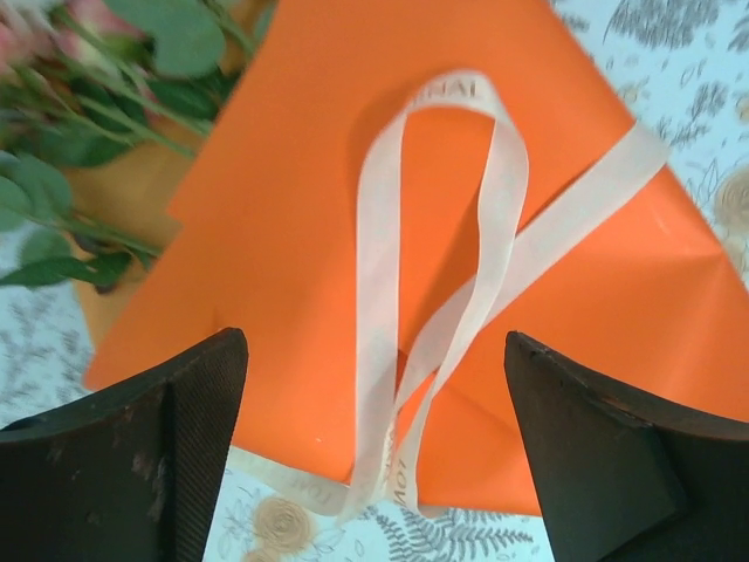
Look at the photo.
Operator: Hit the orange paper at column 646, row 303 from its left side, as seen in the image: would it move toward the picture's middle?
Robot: No
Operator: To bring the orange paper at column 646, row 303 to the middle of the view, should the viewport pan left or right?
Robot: Right
